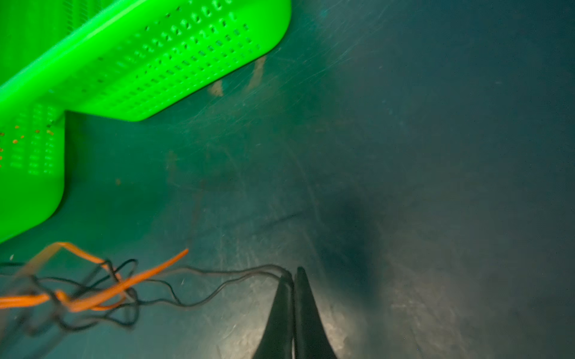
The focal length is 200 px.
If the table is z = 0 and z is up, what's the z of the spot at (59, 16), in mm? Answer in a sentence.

The spot at (59, 16) is 52 millimetres above the table.

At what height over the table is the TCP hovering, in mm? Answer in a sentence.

The tool tip's height over the table is 49 millimetres.

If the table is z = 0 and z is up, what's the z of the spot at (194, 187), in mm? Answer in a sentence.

Measured up from the table, the spot at (194, 187) is at 0 millimetres.

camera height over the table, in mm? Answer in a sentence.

The lens's height over the table is 149 millimetres.

